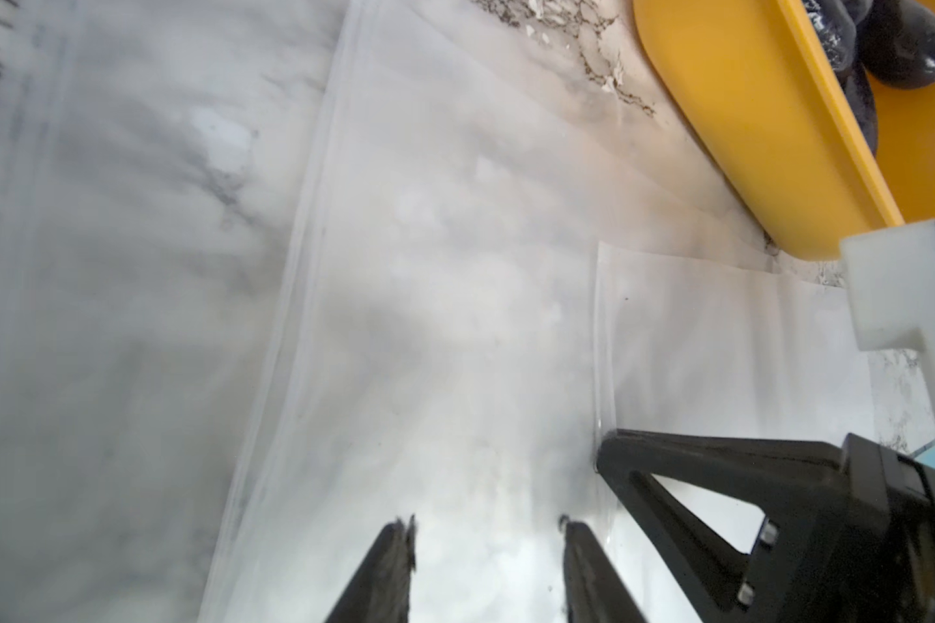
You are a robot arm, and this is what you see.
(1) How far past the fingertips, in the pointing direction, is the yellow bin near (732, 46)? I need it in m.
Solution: 0.157
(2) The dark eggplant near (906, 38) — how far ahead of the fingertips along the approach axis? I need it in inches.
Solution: 11.2
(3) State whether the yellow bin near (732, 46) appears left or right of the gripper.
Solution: right
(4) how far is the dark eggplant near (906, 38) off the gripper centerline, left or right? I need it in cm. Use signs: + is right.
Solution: 29.8
